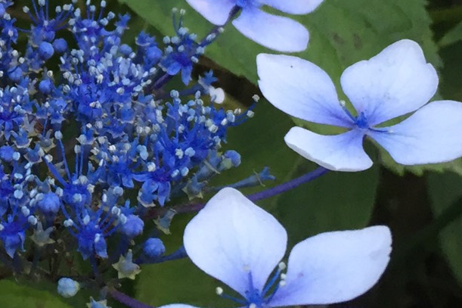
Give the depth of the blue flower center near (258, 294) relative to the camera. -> That's 0.149 meters.
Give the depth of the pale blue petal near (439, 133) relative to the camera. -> That's 0.163 meters.
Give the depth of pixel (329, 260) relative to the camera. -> That's 0.151 meters.
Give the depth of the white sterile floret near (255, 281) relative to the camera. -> That's 0.151 meters.
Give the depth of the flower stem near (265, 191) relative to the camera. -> That's 0.163 meters.
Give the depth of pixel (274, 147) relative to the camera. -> That's 0.230 meters.
